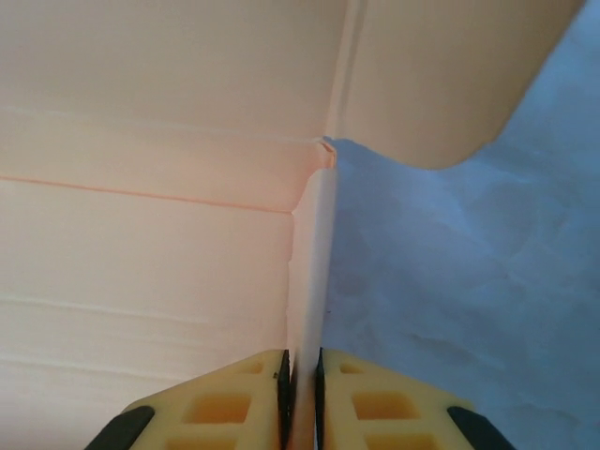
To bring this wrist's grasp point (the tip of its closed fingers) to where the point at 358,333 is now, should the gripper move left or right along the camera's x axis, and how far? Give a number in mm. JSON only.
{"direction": "right", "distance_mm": 19}

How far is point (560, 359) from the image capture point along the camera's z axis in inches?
4.70

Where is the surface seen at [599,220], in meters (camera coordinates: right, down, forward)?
(0.104, -0.003, 0.127)

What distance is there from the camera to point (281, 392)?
0.244 ft

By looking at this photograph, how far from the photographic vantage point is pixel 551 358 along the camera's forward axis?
12.0 cm

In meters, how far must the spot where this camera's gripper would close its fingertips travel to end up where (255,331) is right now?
0.037

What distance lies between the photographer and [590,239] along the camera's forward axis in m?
0.126

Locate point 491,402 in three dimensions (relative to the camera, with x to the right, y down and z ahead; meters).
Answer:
(0.062, 0.056, 0.118)

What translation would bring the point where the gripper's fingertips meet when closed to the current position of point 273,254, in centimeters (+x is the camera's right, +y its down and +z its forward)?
(-1.0, -2.6, 3.8)

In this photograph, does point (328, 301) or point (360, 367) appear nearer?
point (360, 367)

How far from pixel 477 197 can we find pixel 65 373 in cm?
15.7

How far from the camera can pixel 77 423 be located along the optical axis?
124 millimetres

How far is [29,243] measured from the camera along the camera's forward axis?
0.442 feet

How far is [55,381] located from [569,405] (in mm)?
171

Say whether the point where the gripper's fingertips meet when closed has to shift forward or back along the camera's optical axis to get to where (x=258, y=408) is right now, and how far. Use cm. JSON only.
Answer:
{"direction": "back", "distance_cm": 3.0}

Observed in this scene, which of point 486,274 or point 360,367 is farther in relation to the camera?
point 486,274

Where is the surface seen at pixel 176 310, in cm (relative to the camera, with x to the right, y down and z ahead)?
(-4.3, 2.9, 12.9)

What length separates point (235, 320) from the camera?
128mm

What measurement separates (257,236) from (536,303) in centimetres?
9.8

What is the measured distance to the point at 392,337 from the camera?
0.405 ft

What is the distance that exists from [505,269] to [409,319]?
0.038 m

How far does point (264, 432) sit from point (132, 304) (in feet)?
0.299

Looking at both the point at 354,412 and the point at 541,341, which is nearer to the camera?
the point at 354,412

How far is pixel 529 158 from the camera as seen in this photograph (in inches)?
5.20

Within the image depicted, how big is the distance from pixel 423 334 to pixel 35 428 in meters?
0.135
